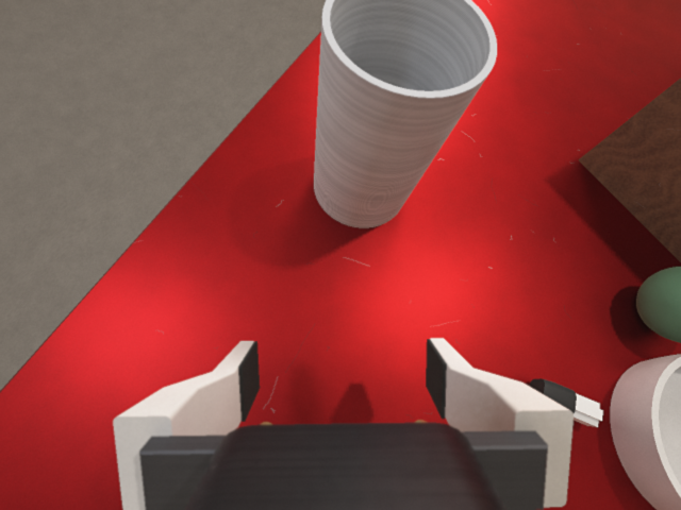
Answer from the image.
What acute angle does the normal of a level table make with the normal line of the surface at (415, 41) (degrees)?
89 degrees

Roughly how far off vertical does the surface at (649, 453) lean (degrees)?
2 degrees

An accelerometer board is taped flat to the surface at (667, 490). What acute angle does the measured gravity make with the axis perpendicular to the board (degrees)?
89 degrees

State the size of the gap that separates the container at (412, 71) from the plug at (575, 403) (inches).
4.6in

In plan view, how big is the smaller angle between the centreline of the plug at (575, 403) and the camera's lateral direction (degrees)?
22 degrees

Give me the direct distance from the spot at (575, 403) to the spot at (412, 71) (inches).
7.2in

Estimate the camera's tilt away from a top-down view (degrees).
22 degrees

